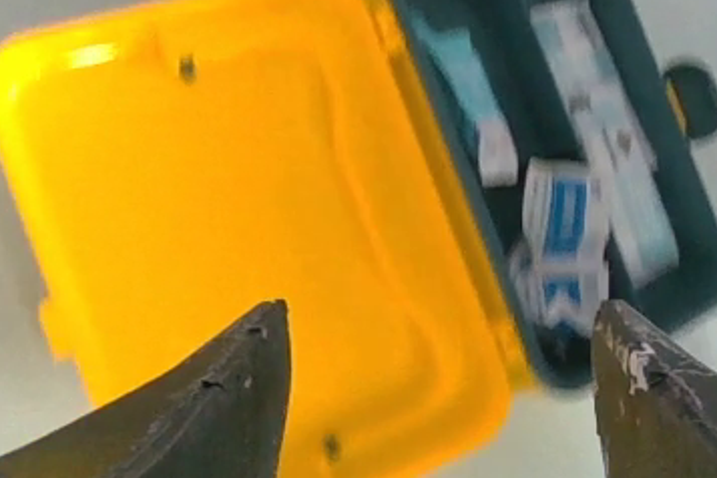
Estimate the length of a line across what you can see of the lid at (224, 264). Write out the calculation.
Physical span ≈ 16.3 cm
Opposite edges: (44, 325), (437, 194)
Apparent span = √((437 - 44)² + (325 - 194)²) = 414 px
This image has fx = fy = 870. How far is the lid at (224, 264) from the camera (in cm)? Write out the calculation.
Depth = focal length · physical span / apparent span = 870 · 16.3 / 414 = 34.3 cm
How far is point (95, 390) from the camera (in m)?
0.315
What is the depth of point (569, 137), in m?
0.425
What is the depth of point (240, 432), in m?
0.111
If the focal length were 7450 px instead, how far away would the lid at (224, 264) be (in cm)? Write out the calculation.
Depth = focal length · physical span / apparent span = 7450 · 16.3 / 414 = 293.3 cm
